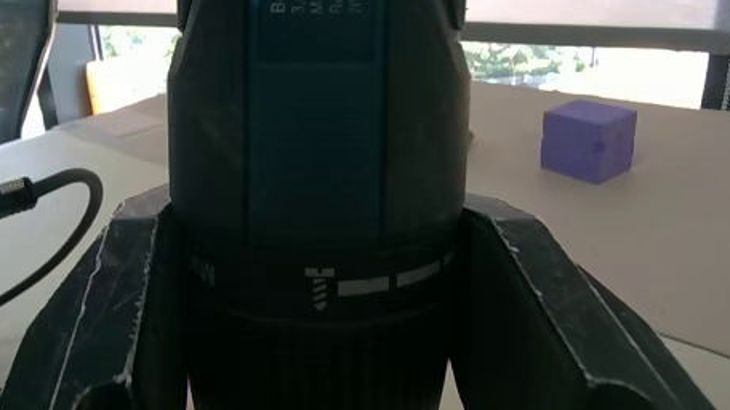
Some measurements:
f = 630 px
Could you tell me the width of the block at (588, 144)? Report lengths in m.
0.069 metres.

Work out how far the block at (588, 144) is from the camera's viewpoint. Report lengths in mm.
474 millimetres.

